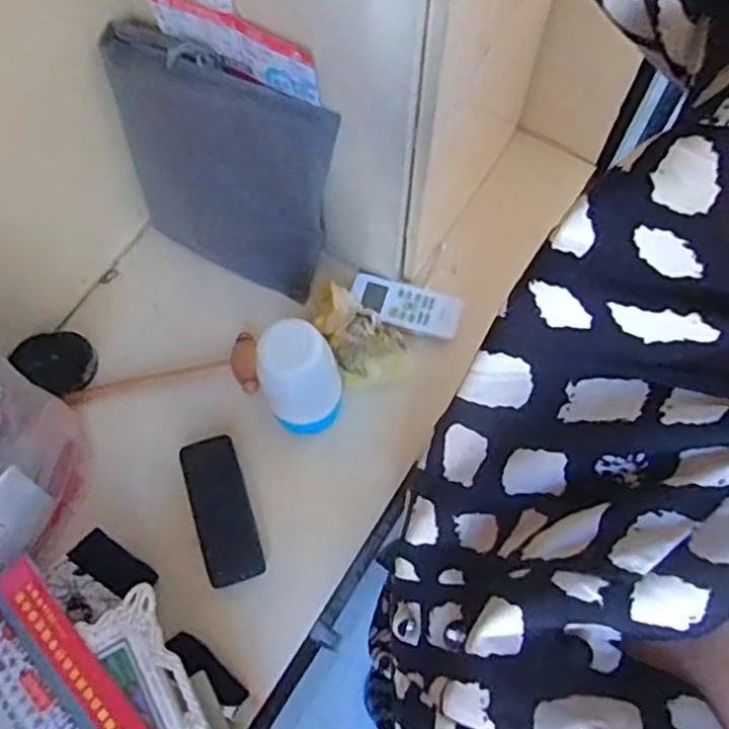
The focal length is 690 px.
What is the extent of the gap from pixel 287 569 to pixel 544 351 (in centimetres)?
54.7

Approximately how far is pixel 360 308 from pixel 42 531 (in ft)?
1.32

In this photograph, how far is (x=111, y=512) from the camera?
70.3 centimetres

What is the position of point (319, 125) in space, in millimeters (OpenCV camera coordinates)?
(-42, -221, 638)

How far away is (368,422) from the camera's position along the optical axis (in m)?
0.75

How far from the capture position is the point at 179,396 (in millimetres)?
752

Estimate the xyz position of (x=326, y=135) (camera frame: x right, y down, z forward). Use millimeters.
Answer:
(-35, -214, 646)

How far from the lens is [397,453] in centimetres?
74.2

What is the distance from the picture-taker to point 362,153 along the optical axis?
65.3 centimetres

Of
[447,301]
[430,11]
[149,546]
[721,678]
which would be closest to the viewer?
[721,678]

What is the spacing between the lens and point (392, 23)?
0.51 metres

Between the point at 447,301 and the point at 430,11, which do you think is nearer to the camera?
the point at 430,11

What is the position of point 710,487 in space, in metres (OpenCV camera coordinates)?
(0.093, 0.033, 0.187)

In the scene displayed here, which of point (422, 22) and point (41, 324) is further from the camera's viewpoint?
point (41, 324)

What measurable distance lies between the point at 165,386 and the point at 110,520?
0.500 feet

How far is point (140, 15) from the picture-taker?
667 mm

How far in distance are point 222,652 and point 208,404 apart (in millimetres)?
250

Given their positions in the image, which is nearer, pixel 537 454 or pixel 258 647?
pixel 537 454

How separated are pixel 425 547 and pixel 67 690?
468 millimetres

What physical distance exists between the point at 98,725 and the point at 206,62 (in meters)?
0.58

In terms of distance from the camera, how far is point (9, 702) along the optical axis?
0.59 meters

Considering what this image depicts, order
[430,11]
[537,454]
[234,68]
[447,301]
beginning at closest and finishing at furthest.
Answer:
[537,454], [430,11], [234,68], [447,301]

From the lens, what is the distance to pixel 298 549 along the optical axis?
72.2 cm
